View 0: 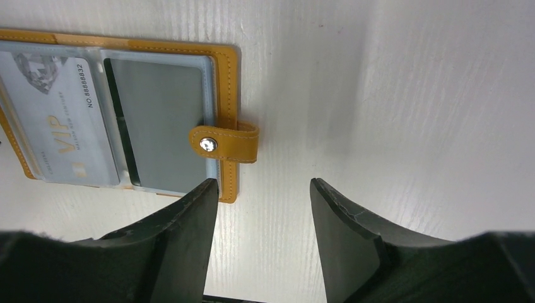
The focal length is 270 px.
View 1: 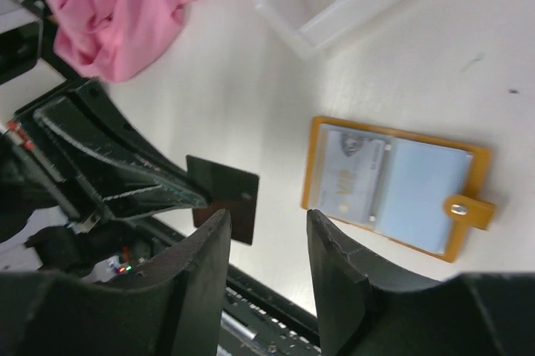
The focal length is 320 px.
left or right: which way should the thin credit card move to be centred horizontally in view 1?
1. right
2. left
2.
